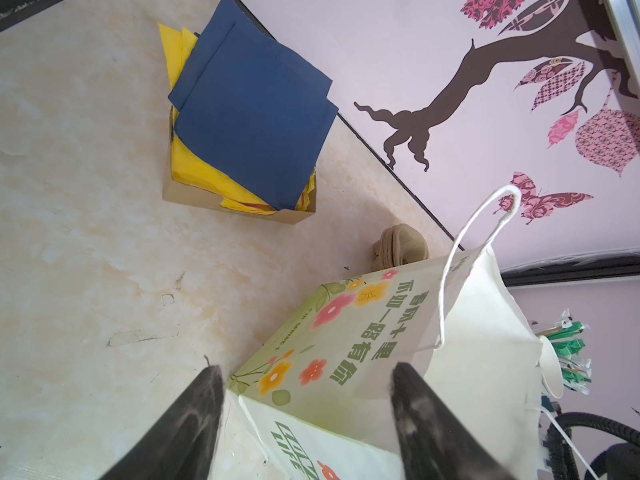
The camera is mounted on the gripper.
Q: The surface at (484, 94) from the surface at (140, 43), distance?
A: It's about 24 inches.
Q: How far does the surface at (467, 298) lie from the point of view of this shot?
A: Close to 12 inches.
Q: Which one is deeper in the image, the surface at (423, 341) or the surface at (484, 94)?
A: The surface at (484, 94) lies farther out.
